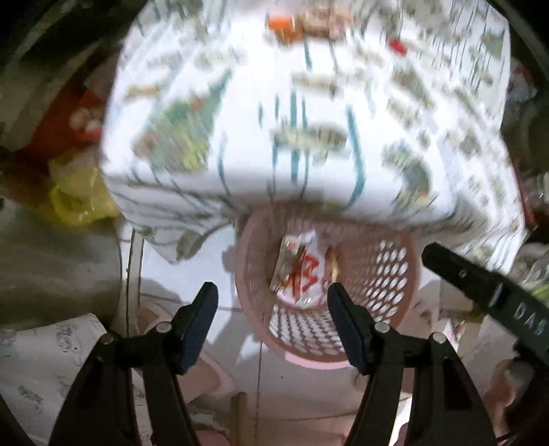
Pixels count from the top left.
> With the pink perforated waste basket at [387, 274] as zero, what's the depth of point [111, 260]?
5.7cm
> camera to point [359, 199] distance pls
13.6cm
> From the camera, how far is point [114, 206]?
30.9cm
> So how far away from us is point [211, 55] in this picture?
14.9cm
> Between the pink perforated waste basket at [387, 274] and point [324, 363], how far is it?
17.2cm
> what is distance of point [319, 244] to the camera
43.1cm
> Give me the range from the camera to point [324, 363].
20.6cm
